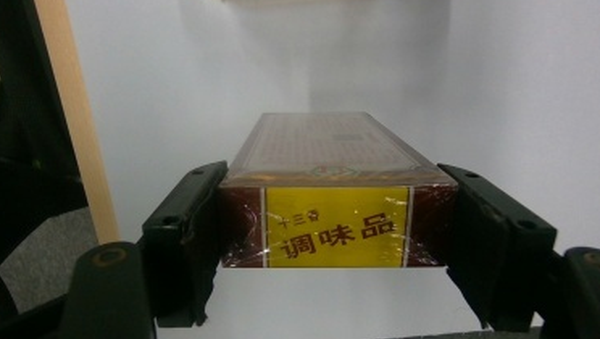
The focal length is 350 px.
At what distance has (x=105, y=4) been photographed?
0.852 ft

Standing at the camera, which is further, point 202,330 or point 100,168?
point 202,330

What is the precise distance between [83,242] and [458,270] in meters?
1.213

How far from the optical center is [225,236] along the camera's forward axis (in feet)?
0.253

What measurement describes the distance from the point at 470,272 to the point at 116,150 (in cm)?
29.1

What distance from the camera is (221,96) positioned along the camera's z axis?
0.281 metres

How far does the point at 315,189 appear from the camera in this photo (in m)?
0.071

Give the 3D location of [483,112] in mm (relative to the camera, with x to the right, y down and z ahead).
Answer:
(149, -47, 287)

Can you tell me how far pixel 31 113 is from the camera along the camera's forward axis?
33.1 centimetres

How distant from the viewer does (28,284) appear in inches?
43.33

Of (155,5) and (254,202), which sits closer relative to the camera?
(254,202)

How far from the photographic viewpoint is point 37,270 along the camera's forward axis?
1084mm

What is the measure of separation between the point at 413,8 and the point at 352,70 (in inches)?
2.46

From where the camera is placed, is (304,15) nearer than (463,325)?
Yes

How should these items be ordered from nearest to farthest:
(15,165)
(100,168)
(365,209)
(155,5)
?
(365,209)
(155,5)
(100,168)
(15,165)

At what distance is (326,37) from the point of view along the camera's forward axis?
0.269 meters

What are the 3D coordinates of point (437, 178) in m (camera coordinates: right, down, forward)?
(0.031, 0.002, 0.080)

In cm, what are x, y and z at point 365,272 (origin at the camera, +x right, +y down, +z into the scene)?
(6.1, 9.7, 33.1)

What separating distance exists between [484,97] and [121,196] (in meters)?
0.316

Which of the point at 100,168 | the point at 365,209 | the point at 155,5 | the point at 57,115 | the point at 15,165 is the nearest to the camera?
the point at 365,209

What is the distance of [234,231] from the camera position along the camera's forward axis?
0.076 metres

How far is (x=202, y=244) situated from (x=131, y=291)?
0.055 ft

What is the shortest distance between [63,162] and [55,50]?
148 mm
